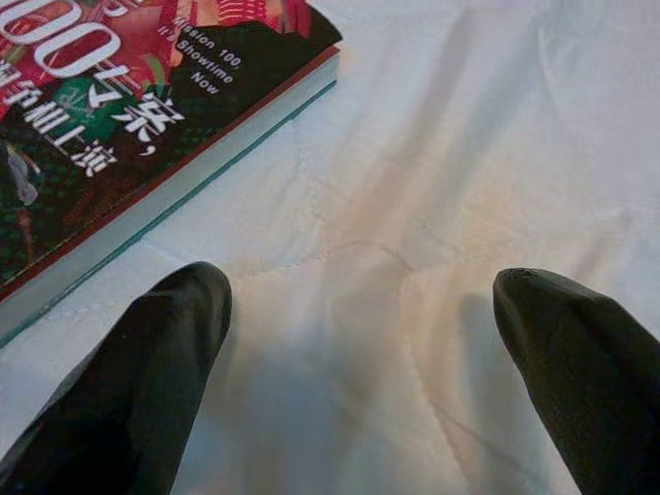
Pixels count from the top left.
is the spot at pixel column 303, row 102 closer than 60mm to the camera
No

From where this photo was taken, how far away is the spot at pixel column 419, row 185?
141mm

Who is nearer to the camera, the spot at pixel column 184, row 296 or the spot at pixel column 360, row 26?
The spot at pixel column 184, row 296

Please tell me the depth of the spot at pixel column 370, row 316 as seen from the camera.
119mm

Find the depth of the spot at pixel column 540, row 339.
82mm

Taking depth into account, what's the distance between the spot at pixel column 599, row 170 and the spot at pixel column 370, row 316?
108mm

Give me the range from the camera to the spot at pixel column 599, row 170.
155mm

